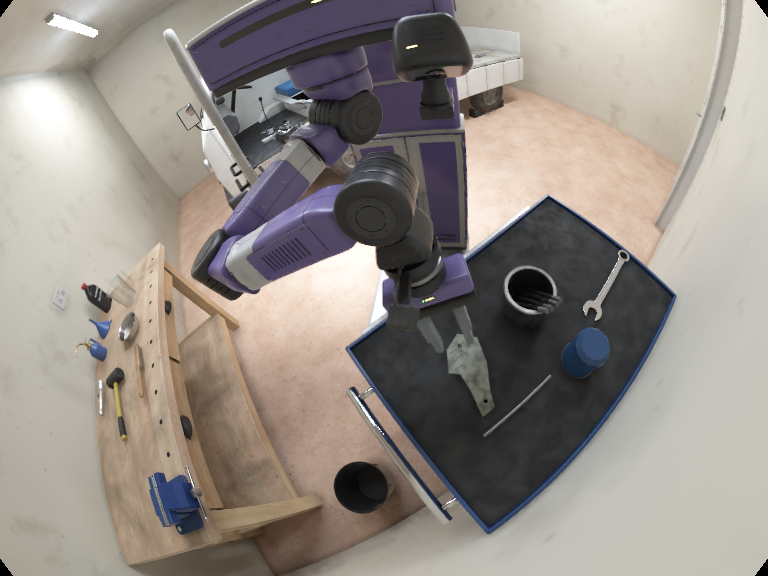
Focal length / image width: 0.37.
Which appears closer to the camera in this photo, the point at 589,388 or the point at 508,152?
the point at 589,388

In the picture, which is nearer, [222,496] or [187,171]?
[222,496]

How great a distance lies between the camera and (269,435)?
4.697 feet

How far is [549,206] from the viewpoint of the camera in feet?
2.178

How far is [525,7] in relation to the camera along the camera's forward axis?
202.9 cm

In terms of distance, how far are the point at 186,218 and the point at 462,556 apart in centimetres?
426.9

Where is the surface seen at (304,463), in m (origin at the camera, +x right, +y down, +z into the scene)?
(-0.437, 0.965, 1.309)

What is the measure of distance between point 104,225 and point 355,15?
8.312ft

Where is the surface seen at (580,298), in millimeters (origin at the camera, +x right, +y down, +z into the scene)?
(427, 23, 513)

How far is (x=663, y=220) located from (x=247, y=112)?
426.9 cm

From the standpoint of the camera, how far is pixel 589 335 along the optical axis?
0.392 meters

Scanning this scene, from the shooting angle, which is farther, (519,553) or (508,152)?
(508,152)

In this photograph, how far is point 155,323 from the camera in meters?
0.900

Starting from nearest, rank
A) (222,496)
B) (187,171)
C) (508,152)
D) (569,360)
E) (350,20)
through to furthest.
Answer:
1. (350,20)
2. (569,360)
3. (222,496)
4. (508,152)
5. (187,171)

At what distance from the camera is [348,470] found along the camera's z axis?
3.603 ft

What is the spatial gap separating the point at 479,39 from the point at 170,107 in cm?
443.9

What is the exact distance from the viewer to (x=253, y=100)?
8.216 feet

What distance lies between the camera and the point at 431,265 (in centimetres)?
29.0

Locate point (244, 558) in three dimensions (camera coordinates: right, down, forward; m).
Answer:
(-0.753, 1.461, 0.889)

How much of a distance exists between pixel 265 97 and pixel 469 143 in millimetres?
2357

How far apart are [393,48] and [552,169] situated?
2.514 meters

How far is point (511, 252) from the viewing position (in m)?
0.615

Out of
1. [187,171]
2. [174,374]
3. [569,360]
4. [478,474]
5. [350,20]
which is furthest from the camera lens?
[187,171]
